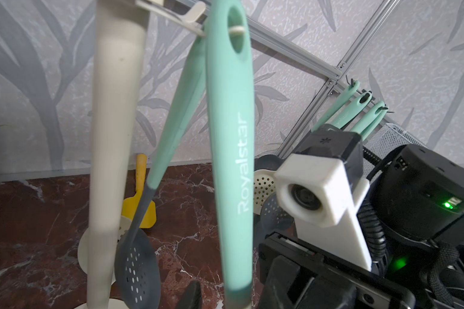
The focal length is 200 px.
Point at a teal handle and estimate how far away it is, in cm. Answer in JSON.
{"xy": [229, 52], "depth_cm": 5.2}
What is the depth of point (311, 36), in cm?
58.4
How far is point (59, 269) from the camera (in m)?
0.334
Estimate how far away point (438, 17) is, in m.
0.569
